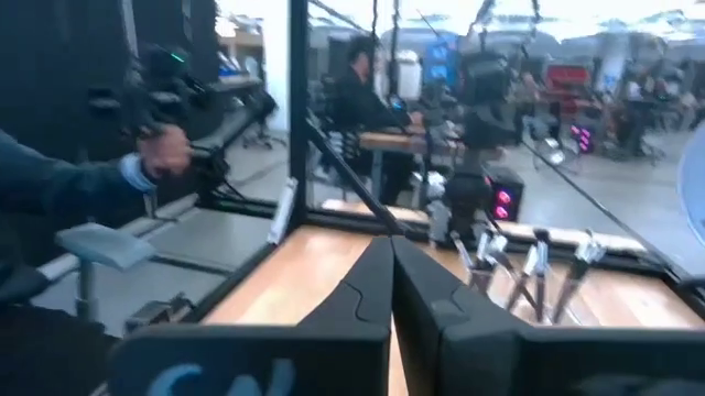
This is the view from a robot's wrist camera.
1. So how far away from us is point (560, 276) in this picture?
A: 1.15 meters
B: 0.65 meters
C: 0.36 meters
B
2. Is the brushes @ (533, 264) in excess of 0.84 meters from the lens?
A: Yes
B: No
B
3. How much greater is the camera distance to point (674, 19) than to point (215, 174)?
A: 2.88 meters
B: 1.80 meters
C: 4.60 meters
D: 7.36 meters
A
4. Now find how far the brushes @ (533, 264) is from point (595, 97).
A: 2.65 meters
B: 4.57 meters
B
5. between point (213, 221) and point (347, 290) which is further from camera
A: point (347, 290)
B: point (213, 221)
B
6. How far is point (595, 97) from where the picture was taken?
A: 1.96 meters
B: 4.10 meters
B
7. What's the distance from my viewpoint to point (574, 61)?
A: 5.97 meters
B: 4.04 meters
B
